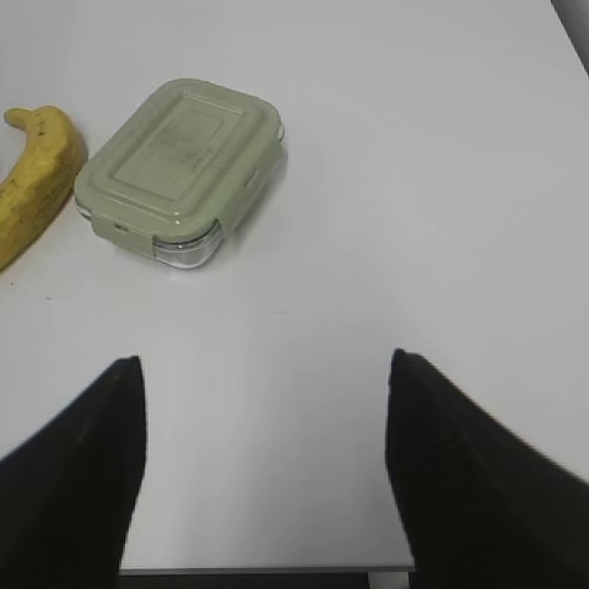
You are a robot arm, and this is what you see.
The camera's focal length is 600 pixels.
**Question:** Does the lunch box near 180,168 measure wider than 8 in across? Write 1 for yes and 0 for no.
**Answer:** 0

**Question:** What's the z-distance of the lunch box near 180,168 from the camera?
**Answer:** The distance from the camera to the lunch box near 180,168 is 15.7 in.

